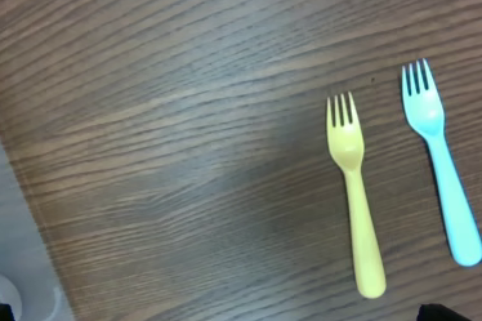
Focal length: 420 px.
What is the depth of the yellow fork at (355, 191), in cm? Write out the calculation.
Real size ≈ 15.7 cm
Endpoints: (336, 96), (376, 296)
Apparent size = √((376 - 336)² + (296 - 96)²) = 204 px
Depth = focal length · real size / apparent size = 420 · 15.7 / 204 = 32.3 cm
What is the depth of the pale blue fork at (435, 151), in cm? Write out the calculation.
Real size ≈ 15.8 cm
Endpoints: (410, 63), (469, 266)
Apparent size = √((469 - 410)² + (266 - 63)²) = 211 px
Depth = focal length · real size / apparent size = 420 · 15.8 / 211 = 31.5 cm
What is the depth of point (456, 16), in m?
0.295
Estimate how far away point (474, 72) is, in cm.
29.9
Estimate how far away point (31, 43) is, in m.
0.335
